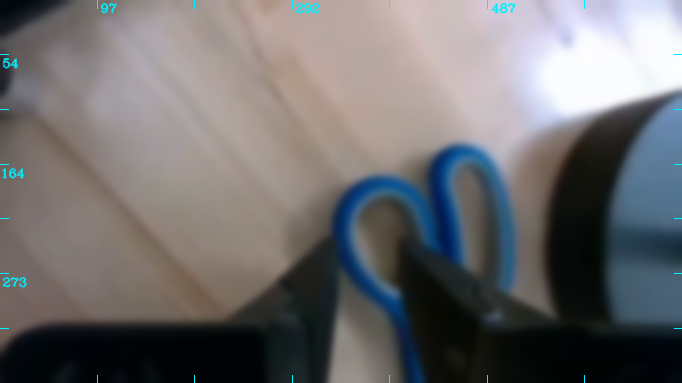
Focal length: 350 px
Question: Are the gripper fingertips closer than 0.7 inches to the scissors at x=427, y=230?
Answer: no

